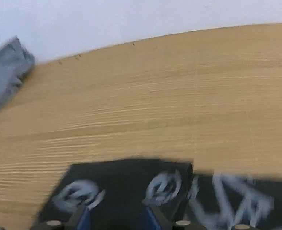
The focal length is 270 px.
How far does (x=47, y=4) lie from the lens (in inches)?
21.95

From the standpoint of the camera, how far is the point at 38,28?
59.6 cm

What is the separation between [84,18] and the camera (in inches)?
22.13

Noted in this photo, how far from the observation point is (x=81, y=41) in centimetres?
59.4

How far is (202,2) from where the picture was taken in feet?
1.610

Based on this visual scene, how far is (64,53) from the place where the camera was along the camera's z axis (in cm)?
61.9

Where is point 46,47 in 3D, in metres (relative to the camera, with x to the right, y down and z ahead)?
(-0.223, -0.170, 0.619)

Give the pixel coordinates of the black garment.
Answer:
(239, 206)

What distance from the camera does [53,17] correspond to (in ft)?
1.882

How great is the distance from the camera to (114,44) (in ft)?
1.917
